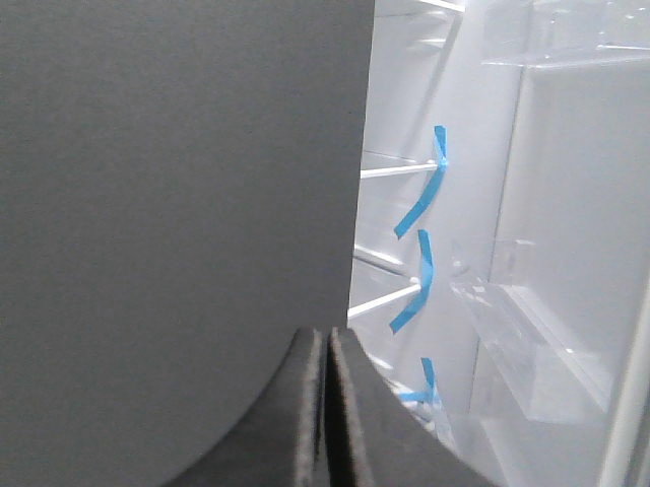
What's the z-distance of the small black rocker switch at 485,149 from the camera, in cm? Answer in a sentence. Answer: No small black rocker switch in view, so I can't say.
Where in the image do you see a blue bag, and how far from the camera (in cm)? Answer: I can't see the blue bag here.
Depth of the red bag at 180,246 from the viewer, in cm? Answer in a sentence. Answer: No red bag in view, so I can't say.
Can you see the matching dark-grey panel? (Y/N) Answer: Y
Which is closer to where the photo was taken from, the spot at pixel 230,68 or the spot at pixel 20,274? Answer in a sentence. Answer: The nearer one is the spot at pixel 20,274.
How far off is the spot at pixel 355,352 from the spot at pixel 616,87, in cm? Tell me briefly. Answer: About 59.2 cm apart.
